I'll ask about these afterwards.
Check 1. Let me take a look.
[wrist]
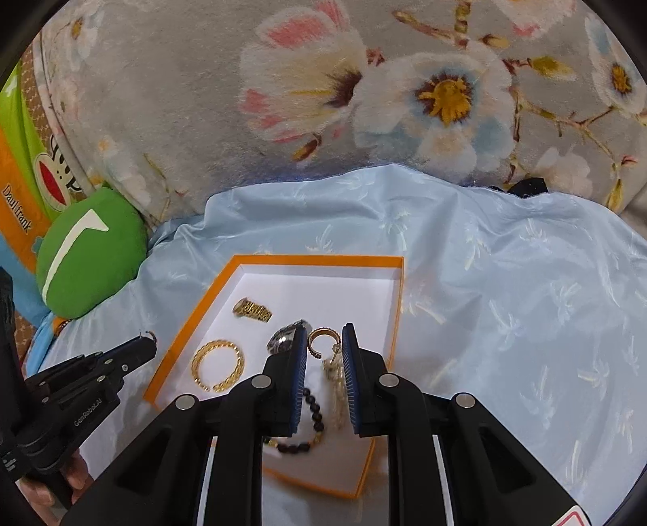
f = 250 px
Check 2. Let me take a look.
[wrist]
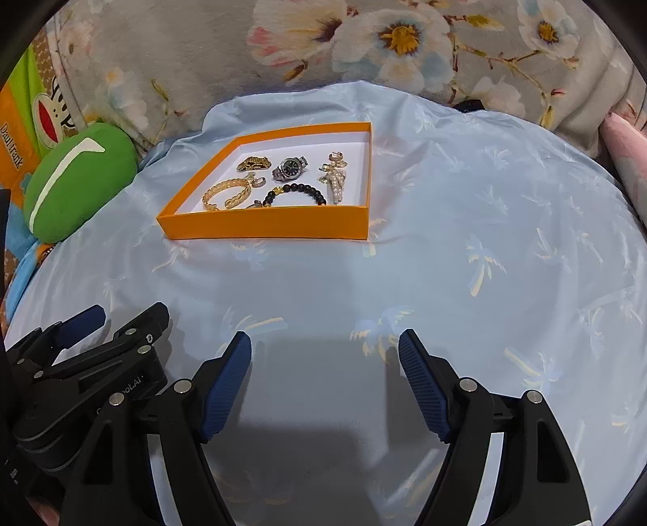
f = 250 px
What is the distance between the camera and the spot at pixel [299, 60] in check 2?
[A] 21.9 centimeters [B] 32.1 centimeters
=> [B] 32.1 centimeters
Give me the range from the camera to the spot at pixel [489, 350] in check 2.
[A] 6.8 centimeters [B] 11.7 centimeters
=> [B] 11.7 centimeters
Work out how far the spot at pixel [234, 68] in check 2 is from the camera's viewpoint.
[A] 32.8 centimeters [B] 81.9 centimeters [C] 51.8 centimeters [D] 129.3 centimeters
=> [A] 32.8 centimeters
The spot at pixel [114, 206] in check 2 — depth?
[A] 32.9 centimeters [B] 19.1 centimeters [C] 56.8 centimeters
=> [A] 32.9 centimeters
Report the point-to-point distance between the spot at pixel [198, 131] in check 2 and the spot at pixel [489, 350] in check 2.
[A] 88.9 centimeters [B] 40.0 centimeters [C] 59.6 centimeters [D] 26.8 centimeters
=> [C] 59.6 centimeters
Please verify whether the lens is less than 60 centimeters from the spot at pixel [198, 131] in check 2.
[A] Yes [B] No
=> [A] Yes
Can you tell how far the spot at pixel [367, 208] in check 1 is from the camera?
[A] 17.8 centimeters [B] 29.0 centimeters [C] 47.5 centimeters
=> [B] 29.0 centimeters
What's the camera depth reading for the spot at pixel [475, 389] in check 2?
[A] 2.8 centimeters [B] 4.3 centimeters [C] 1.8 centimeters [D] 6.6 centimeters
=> [D] 6.6 centimeters
